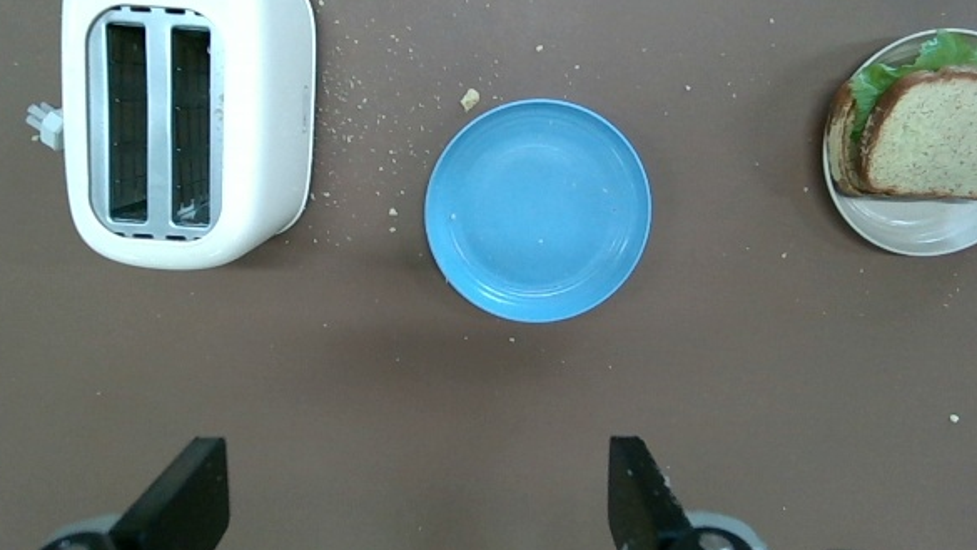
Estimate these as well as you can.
How far is the fingertip position from the blue plate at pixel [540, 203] (mm)? A rough figure will do. Reply in plain English.
431 mm, roughly.
